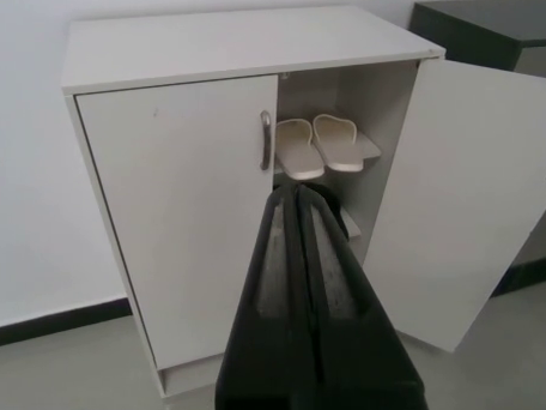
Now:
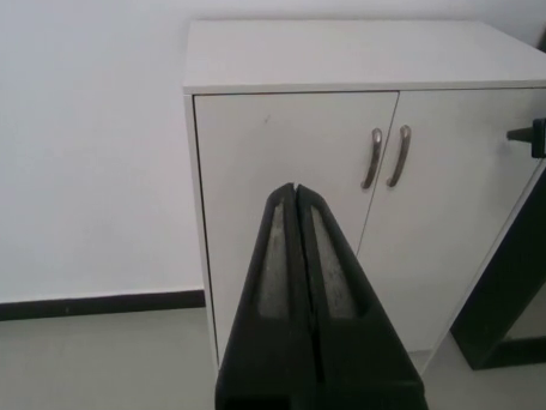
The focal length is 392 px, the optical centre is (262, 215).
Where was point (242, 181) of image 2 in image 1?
[143, 177]
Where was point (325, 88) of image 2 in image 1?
[208, 77]
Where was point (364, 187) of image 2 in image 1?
[263, 168]
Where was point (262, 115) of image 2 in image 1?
[150, 109]
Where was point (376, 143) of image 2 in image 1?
[266, 125]
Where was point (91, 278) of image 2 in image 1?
[10, 303]
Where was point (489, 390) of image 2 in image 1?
[416, 343]
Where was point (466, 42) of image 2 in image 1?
[342, 25]
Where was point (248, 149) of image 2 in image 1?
[142, 144]
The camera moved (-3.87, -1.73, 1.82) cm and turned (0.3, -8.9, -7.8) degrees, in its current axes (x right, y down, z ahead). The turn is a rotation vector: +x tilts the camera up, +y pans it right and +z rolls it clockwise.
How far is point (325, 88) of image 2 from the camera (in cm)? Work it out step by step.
Same point in image 1: (208, 77)
Lens distortion: small
With the camera's turn undone = (208, 77) rotated by (-0.3, 8.9, 7.8) degrees = (288, 78)
Shift in x = 288 - 325 = -37 px
Pixels from centre = 288 - 262 = 26 px
Depth = (focal length * move right - pixels from centre * move ahead) / shift = (392 * (-3.87) - 26 * 1.82) / (-37) = (-1517.04 - 47.32) / (-37) = -1564.36 / (-37) = 42.3 cm
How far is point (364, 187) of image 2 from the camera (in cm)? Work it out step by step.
Same point in image 1: (263, 168)
Lens distortion: small
With the camera's turn undone = (263, 168) rotated by (-0.3, 8.9, 7.8) degrees = (331, 174)
Shift in x = 331 - 364 = -33 px
Pixels from centre = 331 - 262 = 69 px
Depth = (focal length * move right - pixels from centre * move ahead) / shift = (392 * (-3.87) - 69 * 1.82) / (-33) = (-1517.04 - 125.58) / (-33) = -1642.62 / (-33) = 49.8 cm
